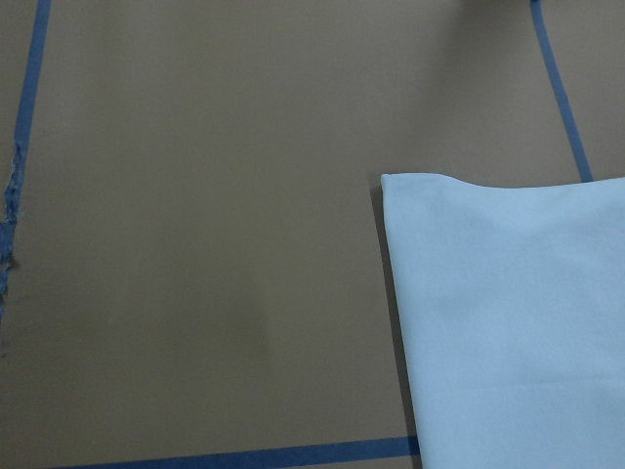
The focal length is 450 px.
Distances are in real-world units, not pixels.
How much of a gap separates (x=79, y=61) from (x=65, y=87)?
2.4 cm

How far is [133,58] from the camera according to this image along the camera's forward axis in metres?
0.330

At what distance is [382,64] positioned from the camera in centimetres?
35.2

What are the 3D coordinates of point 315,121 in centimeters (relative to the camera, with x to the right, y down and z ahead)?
(0.2, -8.4, 32.8)

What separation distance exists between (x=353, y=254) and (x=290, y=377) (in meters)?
0.087

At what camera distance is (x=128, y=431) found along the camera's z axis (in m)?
0.247

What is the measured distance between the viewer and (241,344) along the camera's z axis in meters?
0.269

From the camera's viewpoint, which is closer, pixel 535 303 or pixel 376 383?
pixel 376 383

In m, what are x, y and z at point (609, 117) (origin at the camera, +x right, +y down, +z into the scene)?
(0.235, -0.095, 0.359)

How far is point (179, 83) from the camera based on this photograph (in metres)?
0.327

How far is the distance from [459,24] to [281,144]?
7.44 inches

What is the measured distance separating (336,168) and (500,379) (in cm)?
17.1

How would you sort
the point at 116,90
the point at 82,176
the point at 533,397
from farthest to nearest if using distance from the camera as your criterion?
the point at 116,90, the point at 82,176, the point at 533,397

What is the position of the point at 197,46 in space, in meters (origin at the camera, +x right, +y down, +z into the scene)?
(-0.086, -0.143, 0.339)

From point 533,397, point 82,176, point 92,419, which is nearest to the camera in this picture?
point 92,419

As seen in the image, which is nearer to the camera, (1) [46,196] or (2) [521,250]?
(1) [46,196]

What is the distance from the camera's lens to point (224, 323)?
272 millimetres

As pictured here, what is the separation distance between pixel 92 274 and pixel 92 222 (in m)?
0.034

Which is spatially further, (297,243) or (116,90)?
(116,90)

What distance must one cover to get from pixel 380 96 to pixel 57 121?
0.748 ft

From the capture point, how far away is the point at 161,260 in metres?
0.281

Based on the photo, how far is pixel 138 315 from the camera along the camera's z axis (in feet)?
0.881

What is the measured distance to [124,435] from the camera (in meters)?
0.246
